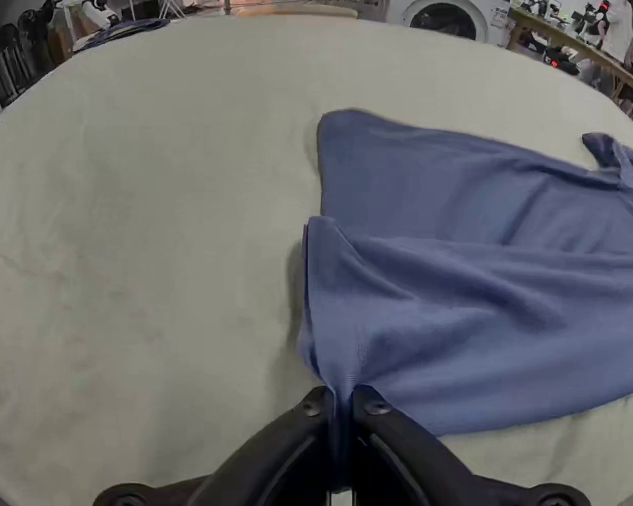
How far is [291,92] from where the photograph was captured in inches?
13.43

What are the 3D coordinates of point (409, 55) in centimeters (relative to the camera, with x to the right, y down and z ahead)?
(18.2, -40.4, 49.3)

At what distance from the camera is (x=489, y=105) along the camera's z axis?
380mm

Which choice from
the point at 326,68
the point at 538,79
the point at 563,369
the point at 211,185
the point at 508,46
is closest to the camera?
the point at 563,369

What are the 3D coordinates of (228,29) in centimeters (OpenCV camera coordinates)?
(-22.6, -55.3, 57.6)

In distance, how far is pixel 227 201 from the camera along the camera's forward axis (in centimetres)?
23.9

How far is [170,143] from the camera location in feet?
0.89

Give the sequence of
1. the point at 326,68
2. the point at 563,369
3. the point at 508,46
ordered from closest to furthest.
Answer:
the point at 563,369
the point at 326,68
the point at 508,46

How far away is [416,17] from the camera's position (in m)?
1.07

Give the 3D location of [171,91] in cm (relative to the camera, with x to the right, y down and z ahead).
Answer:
(-20.2, -22.2, 33.6)

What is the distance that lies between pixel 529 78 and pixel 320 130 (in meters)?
0.70

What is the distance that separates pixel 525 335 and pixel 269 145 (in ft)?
0.91

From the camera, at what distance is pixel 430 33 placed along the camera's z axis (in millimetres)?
698

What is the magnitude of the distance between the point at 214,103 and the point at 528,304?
1.242 feet

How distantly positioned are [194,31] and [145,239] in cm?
68.1

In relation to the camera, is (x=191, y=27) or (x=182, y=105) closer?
(x=182, y=105)

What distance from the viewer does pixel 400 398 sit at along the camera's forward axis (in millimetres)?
154

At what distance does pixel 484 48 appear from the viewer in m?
0.68

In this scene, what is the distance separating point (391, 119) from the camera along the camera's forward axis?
31.1 cm

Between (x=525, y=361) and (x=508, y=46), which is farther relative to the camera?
(x=508, y=46)

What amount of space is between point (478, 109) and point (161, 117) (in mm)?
434

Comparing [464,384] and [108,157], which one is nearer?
[464,384]

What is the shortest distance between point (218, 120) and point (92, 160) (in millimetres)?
148
